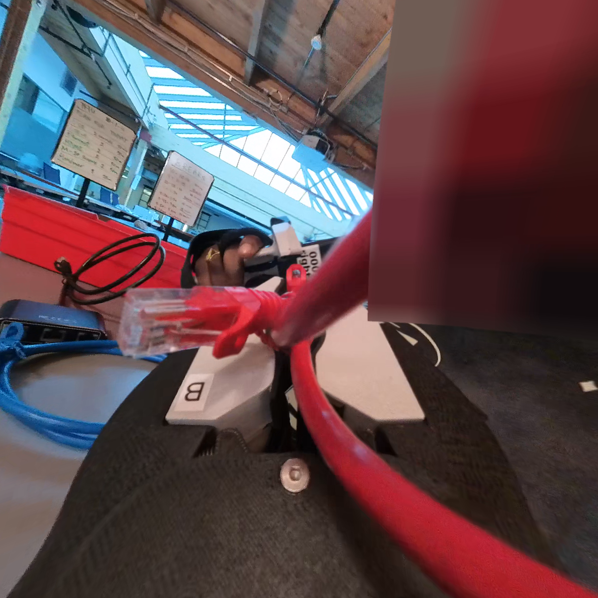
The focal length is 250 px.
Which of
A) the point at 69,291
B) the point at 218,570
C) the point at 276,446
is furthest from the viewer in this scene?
the point at 69,291

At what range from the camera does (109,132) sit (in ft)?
4.061

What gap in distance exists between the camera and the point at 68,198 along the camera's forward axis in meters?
3.167

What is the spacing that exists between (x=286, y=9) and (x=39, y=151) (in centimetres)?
480.9

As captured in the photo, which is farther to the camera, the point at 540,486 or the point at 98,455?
the point at 540,486

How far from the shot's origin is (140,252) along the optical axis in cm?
42.4

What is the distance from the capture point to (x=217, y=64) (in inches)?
140.82

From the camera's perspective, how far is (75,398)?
180mm

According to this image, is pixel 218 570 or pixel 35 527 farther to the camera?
pixel 35 527

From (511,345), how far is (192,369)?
0.226 m

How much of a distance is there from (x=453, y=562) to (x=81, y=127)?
5.734 feet

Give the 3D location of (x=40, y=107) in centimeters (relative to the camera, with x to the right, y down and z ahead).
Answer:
(-455.7, -337.7, 447.8)

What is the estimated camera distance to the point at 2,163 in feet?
6.732

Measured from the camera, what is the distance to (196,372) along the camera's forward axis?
0.075m

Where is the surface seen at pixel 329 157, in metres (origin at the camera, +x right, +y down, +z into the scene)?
(0.443, -2.040, 3.707)

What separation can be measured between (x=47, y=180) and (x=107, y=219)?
173.18 inches

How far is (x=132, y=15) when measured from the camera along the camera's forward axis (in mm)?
3147

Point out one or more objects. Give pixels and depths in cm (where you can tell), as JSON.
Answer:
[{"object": "coiled black cable", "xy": [119, 265]}, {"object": "red bin", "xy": [59, 232], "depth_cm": 39.9}, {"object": "coiled red ethernet cord", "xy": [322, 433]}, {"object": "blue cord", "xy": [43, 420]}, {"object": "dark switch", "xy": [43, 319], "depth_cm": 22.1}]
